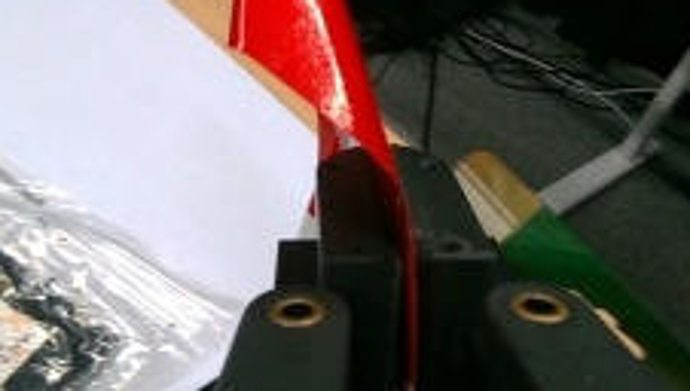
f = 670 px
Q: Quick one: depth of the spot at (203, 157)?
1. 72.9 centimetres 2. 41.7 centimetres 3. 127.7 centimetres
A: 2
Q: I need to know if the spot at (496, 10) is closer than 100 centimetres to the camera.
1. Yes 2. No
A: 2
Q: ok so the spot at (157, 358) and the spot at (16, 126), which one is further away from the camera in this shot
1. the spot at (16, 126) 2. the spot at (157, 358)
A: 1
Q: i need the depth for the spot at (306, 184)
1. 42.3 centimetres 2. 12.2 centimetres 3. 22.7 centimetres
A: 1
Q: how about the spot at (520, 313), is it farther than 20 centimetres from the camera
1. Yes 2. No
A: 2
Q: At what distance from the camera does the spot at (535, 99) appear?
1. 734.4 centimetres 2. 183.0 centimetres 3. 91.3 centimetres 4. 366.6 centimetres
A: 2
